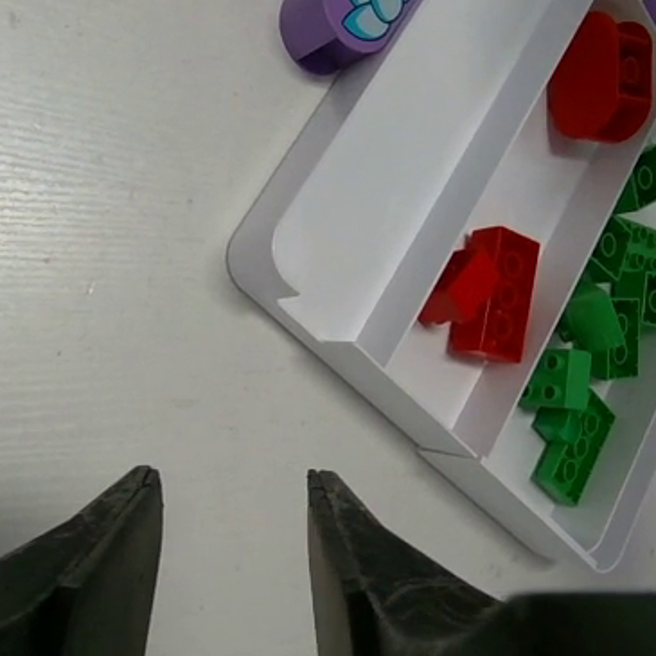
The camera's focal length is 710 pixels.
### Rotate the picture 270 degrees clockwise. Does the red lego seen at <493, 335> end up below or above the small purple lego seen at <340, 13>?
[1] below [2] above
2

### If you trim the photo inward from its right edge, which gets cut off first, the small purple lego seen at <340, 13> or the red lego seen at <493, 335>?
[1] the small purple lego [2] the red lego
2

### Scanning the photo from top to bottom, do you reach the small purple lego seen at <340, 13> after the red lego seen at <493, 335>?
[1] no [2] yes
1

